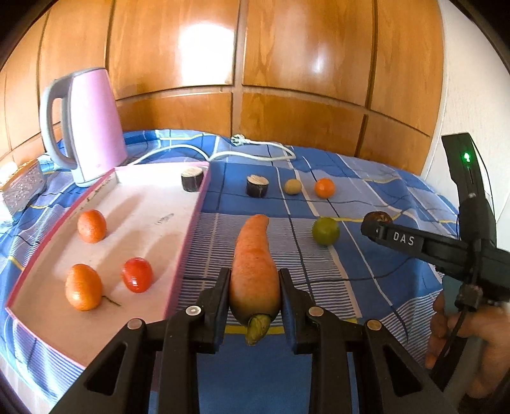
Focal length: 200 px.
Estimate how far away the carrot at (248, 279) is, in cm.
11.0
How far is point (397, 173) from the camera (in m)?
0.481
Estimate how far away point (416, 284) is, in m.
0.147
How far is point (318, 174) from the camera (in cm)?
37.2
